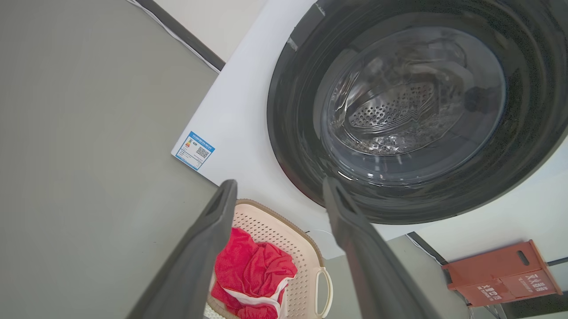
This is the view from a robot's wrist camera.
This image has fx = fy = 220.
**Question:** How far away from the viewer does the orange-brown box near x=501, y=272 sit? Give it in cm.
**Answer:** 92.7 cm.

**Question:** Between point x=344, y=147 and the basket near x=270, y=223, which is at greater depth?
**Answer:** The basket near x=270, y=223.

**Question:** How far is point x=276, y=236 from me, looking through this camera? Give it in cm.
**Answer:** 57.5 cm.

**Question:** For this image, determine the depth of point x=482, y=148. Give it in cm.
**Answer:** 39.3 cm.

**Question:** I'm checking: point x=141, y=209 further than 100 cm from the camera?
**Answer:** Nope.

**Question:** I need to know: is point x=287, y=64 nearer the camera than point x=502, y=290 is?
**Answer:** Yep.

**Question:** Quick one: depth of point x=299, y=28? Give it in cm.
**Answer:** 32.4 cm.

